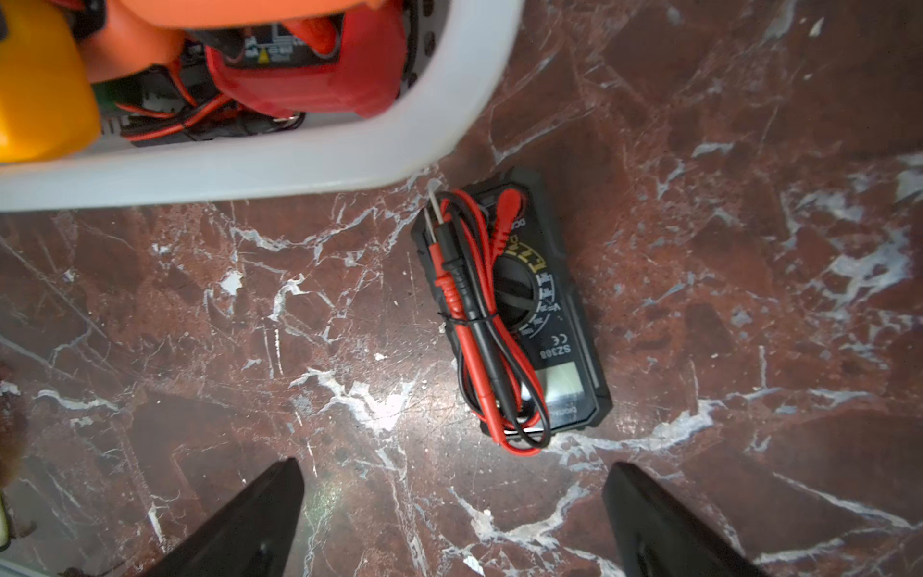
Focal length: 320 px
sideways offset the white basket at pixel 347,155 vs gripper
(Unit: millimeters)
For the white basket at pixel 347,155: 24 mm to the left.
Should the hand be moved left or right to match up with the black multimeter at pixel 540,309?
Right for the black multimeter at pixel 540,309.
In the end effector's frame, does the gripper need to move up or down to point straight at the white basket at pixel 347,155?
To aim directly at the white basket at pixel 347,155, the end effector must shift, in its own frame, up.
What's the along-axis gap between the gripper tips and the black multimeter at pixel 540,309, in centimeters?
6.6 cm from the fingertips.
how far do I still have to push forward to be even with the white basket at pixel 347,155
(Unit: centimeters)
1.7 cm forward.
